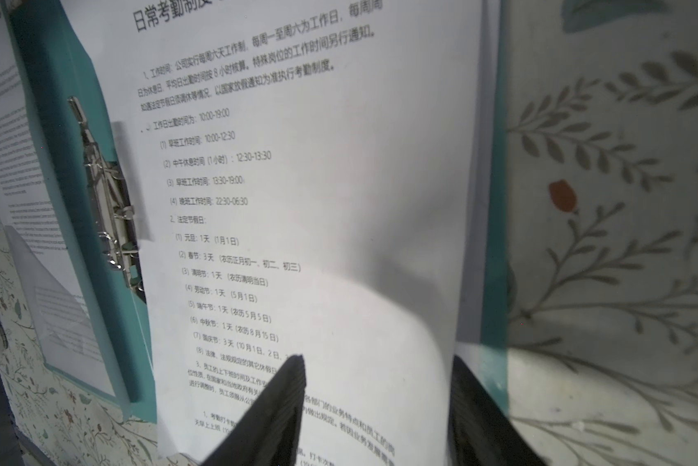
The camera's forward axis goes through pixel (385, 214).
Operator: What is the position of the metal clip relative to the gripper's fingertip point, as x, y, z in cm with camera axes x right, y down, z forward?
Robot: (-15.1, -5.1, 6.6)
